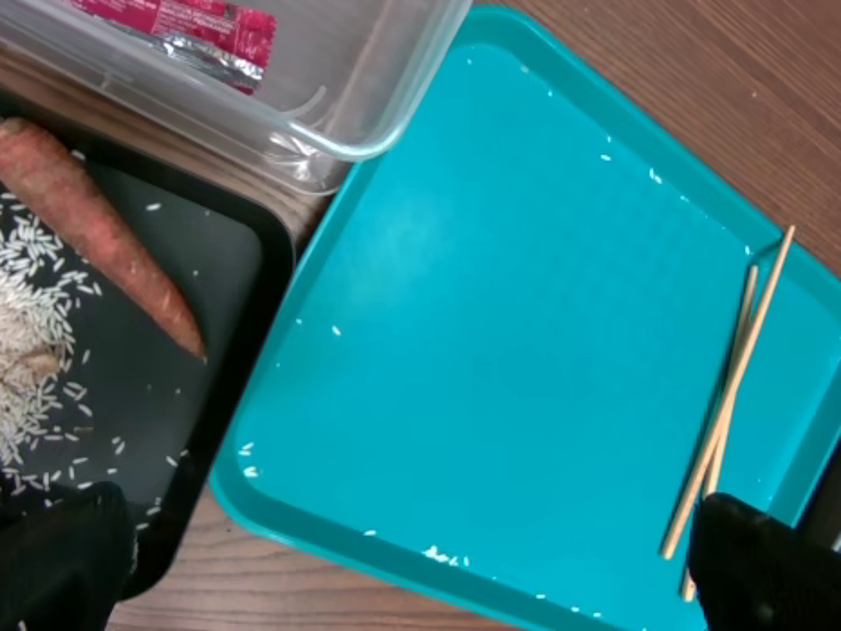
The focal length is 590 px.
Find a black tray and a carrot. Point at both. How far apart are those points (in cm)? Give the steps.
Black tray: at (165, 397), depth: about 28.4 cm
Carrot: at (36, 168), depth: about 23.2 cm
Offset across the image: about 10.4 cm
Depth offset = 28.4 - 23.2 = 5.2 cm
Distance = sqrt(offset across the image^2 + depth offset^2) = sqrt(10.4^2 + 5.2^2) = 11.6 cm
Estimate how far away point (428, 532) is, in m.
0.34
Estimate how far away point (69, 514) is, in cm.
7.9
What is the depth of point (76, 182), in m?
0.24
